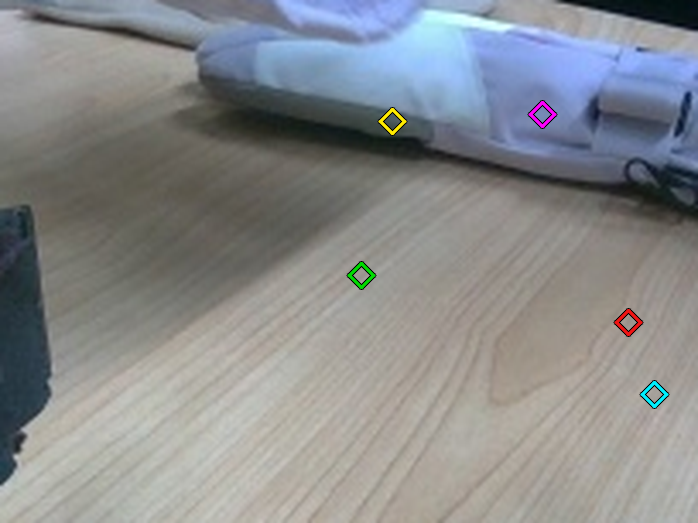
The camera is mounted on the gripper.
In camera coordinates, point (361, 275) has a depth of 226mm.
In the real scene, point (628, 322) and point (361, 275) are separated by 78mm, point to point.
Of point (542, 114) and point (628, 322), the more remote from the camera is point (542, 114).
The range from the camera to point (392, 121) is 282mm.
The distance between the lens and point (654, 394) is 190mm.
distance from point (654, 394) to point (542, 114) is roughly 116mm
